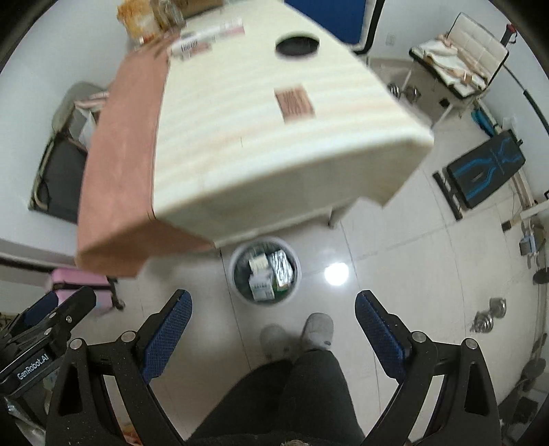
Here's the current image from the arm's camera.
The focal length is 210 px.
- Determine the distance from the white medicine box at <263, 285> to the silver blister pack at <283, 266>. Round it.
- 10 cm
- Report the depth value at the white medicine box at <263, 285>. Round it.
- 73 cm
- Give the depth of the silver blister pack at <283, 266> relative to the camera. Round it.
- 75 cm
